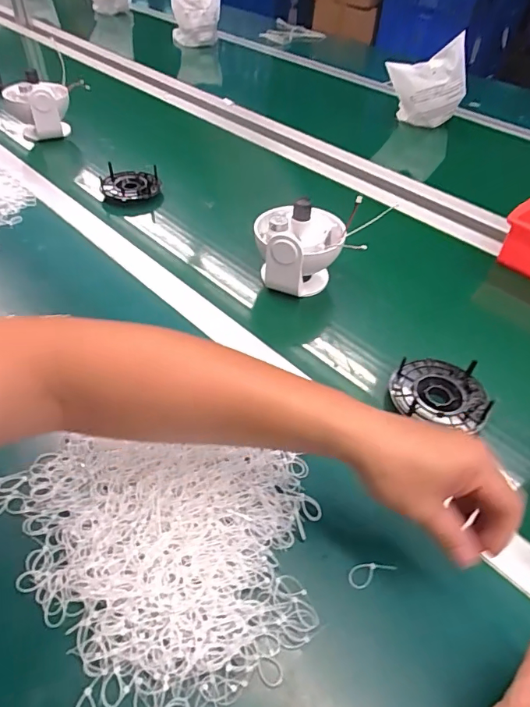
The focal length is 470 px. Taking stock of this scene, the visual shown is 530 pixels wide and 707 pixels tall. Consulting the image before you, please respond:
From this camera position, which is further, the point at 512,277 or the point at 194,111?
the point at 194,111

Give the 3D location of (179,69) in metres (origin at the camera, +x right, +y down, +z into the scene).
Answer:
(-0.293, -0.974, 1.606)

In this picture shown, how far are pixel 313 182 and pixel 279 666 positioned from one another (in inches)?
32.55

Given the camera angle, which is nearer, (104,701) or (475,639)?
(104,701)

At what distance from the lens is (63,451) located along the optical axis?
0.437 metres

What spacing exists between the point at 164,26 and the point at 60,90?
988mm

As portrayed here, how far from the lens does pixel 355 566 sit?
380 millimetres

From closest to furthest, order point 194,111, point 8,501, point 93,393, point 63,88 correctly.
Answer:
point 93,393 → point 8,501 → point 63,88 → point 194,111

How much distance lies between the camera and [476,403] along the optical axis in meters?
0.488

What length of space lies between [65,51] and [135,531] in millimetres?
1581

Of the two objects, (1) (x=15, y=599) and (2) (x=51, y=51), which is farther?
(2) (x=51, y=51)

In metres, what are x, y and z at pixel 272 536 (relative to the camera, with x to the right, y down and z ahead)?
(0.006, 0.152, 0.388)

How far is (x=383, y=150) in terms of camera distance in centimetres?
116.3

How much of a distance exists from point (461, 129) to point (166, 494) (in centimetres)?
109.5

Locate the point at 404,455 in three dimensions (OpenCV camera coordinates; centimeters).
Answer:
(9.1, 6.6, 30.5)

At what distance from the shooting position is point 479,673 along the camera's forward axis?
1.089 ft

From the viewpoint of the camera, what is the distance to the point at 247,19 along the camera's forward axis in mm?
1883

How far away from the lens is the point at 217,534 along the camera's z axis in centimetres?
37.2

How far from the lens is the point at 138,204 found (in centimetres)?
77.7

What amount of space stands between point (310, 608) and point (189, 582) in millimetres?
95

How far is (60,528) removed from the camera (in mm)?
389

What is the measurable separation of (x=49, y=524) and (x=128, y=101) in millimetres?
1172

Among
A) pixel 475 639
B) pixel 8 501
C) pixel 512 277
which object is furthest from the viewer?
pixel 512 277
